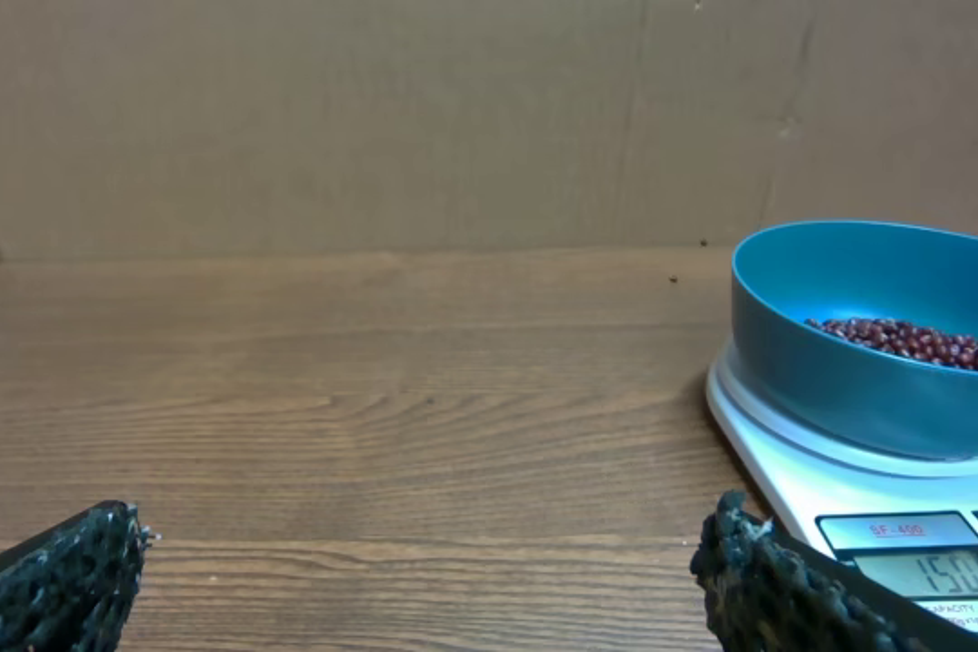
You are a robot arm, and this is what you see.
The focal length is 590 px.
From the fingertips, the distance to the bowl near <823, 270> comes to 38.0 centimeters.
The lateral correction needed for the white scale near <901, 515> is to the right.
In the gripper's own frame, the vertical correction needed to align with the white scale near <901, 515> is 12.5 centimeters down.
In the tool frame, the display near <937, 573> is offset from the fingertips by 21.6 centimeters to the right, 13.1 centimeters down and 10.7 centimeters forward.
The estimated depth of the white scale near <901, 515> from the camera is 27.0 centimeters.
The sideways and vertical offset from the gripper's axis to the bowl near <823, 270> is 25.0 centimeters to the right and 5.9 centimeters down.
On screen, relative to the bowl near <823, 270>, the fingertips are lower.
